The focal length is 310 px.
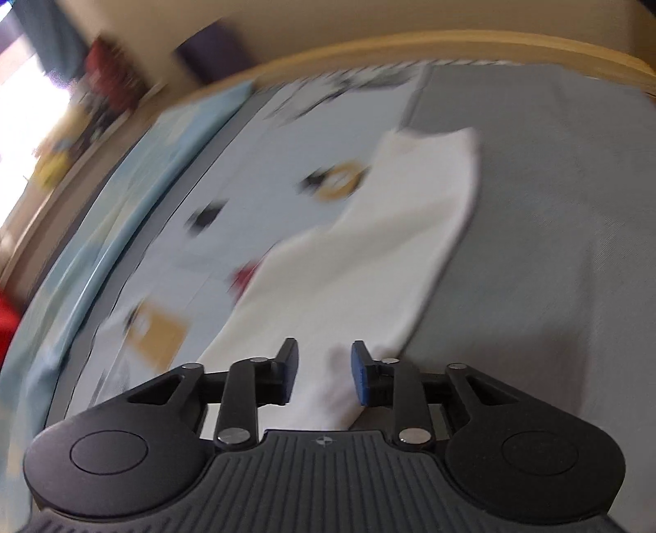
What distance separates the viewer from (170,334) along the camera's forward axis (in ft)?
0.975

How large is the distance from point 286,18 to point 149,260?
36.28 inches

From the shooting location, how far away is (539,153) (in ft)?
0.755

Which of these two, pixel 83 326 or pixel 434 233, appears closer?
pixel 434 233

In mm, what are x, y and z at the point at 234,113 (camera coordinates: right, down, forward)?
(-203, -360, 596)

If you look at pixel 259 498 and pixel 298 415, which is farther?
pixel 298 415

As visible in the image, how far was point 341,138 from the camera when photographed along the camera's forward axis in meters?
0.364

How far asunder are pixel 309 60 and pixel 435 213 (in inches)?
19.18

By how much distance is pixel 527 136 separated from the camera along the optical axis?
24.7cm

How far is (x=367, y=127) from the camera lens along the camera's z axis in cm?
35.7

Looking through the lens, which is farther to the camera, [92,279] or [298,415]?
[92,279]

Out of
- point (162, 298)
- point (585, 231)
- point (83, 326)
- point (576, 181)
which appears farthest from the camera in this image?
point (83, 326)

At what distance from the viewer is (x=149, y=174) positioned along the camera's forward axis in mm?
594

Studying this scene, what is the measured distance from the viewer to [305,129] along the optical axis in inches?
16.41

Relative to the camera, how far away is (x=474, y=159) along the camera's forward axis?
0.252 meters

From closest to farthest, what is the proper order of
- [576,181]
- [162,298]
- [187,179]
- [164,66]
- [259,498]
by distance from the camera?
[259,498], [576,181], [162,298], [187,179], [164,66]

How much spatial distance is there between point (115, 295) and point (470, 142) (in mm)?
519

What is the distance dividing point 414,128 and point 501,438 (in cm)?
34.7

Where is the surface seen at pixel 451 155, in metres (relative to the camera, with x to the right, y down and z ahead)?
(0.119, -0.114, 0.260)

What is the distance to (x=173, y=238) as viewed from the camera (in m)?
0.401

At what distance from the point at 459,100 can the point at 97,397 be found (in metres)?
0.610

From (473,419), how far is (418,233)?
0.191 meters

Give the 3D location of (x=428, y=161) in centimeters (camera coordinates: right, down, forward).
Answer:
(9.9, -11.0, 27.1)
